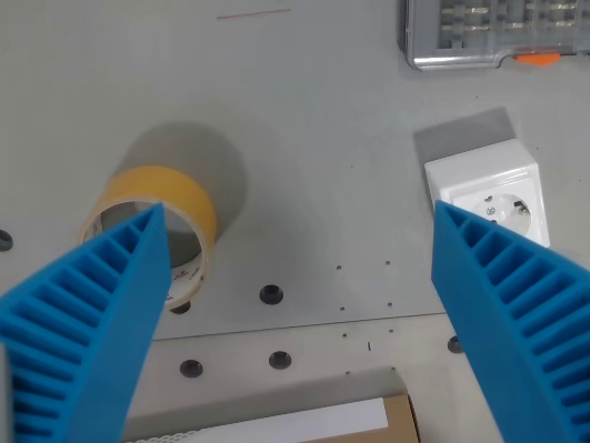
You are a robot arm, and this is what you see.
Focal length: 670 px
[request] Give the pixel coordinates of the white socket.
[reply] [490, 194]
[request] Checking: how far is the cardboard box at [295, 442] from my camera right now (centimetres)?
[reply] 51.8 cm.
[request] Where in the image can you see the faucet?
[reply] Can't see any faucet.
